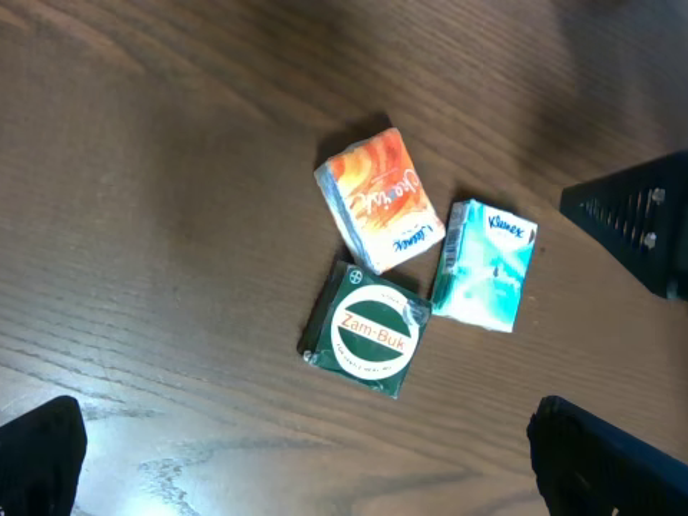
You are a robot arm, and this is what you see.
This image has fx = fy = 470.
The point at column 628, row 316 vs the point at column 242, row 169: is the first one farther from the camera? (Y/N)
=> Y
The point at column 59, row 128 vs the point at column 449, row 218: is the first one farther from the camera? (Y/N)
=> N
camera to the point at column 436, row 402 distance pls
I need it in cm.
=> 32.0 centimeters
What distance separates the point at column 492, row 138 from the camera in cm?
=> 33.3 centimeters
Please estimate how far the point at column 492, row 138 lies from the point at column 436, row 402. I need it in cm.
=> 18.5 centimeters
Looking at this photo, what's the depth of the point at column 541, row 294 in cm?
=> 34.9 centimeters
